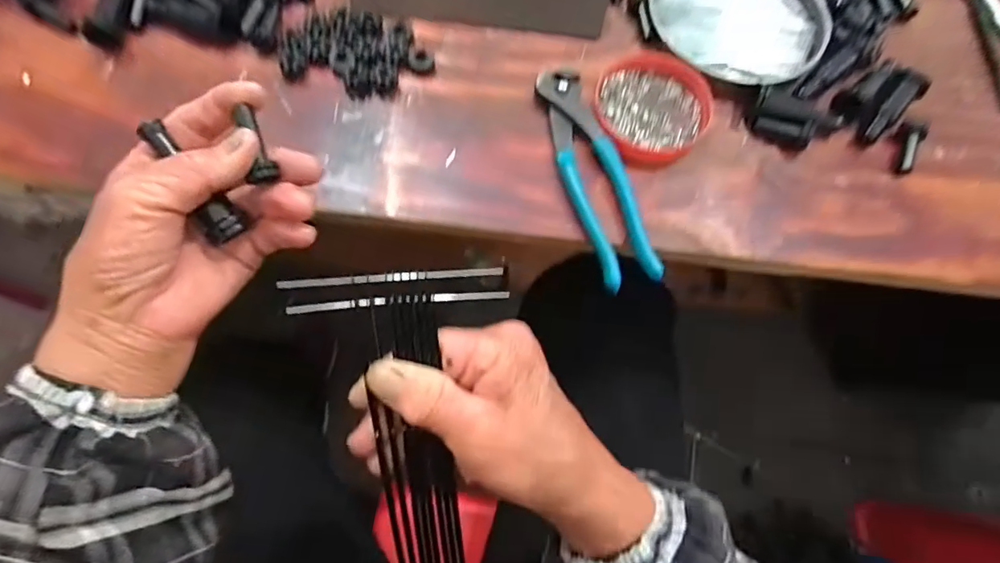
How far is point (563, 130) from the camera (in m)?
0.337
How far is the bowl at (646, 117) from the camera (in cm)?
36.5
